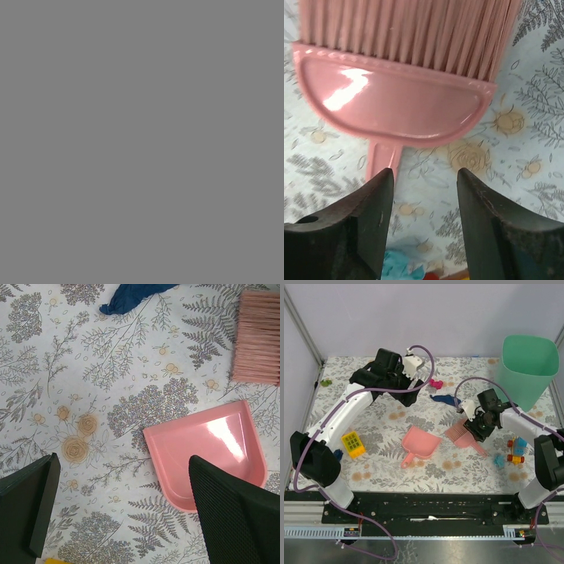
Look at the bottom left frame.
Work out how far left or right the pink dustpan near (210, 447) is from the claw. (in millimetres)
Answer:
right: 120mm
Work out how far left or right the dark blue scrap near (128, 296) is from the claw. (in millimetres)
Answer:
right: 5mm
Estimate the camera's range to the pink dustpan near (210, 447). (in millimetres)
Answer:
352mm
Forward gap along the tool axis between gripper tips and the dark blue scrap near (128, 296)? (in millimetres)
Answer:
267mm
